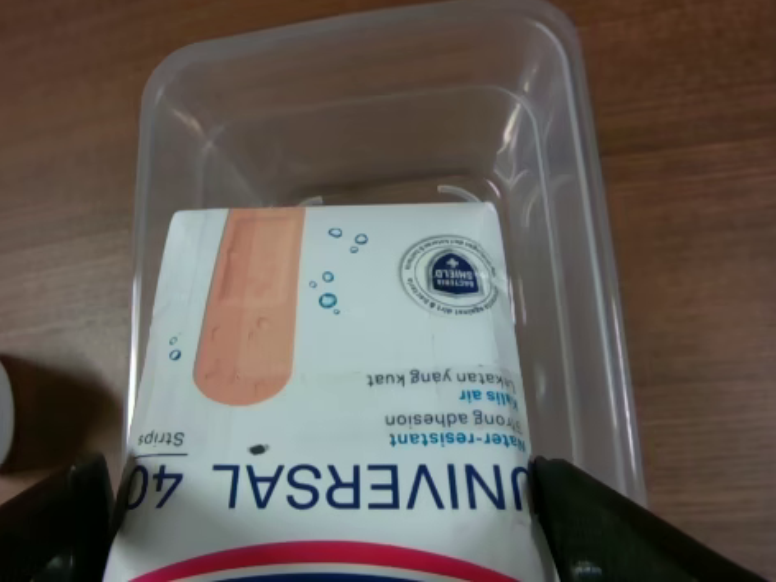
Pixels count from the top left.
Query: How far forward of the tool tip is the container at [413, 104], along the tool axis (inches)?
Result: 5.4in
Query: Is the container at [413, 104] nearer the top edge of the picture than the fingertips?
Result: yes
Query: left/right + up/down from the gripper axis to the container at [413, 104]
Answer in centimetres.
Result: 2.9cm right; 5.0cm up
